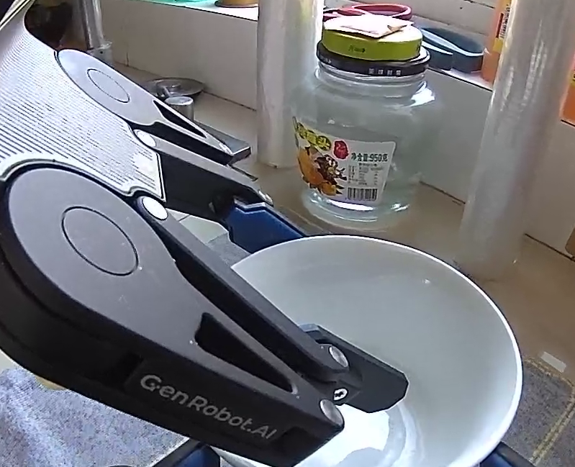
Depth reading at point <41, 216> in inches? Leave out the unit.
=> 3.3
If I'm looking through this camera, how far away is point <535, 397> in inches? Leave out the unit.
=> 10.6
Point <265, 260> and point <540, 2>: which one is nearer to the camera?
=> point <265, 260>
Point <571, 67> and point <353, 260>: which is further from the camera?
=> point <571, 67>
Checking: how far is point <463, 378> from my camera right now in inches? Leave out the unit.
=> 6.4
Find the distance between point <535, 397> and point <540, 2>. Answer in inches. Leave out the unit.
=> 8.9
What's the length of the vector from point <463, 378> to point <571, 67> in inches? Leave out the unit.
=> 8.4
